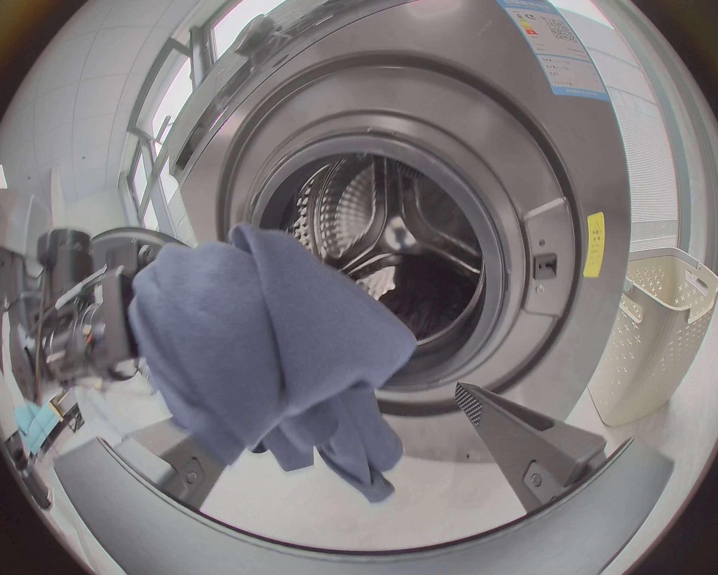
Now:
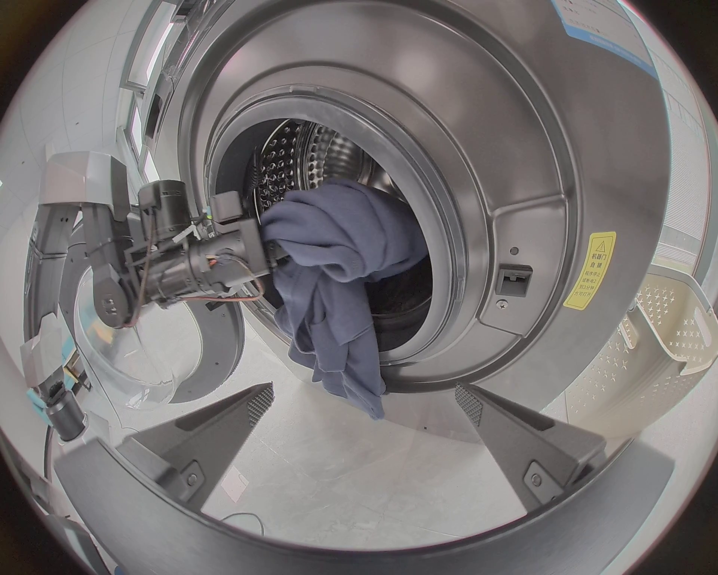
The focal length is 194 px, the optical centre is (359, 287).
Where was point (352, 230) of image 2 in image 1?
moved
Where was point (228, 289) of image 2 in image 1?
moved
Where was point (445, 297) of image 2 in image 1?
[496, 292]
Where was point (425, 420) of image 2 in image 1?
[468, 446]
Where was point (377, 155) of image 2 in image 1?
[442, 182]
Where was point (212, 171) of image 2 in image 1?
[262, 199]
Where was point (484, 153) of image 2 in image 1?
[513, 177]
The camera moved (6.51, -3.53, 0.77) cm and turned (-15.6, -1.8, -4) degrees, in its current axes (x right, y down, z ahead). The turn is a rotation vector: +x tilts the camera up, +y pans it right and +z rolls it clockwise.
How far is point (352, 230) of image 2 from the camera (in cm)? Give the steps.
Match in image 1: it moved, so can't triangulate
Estimated depth: about 14.1 cm
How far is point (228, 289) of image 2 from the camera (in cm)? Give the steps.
Match in image 1: it moved, so can't triangulate
Estimated depth: about 17.7 cm
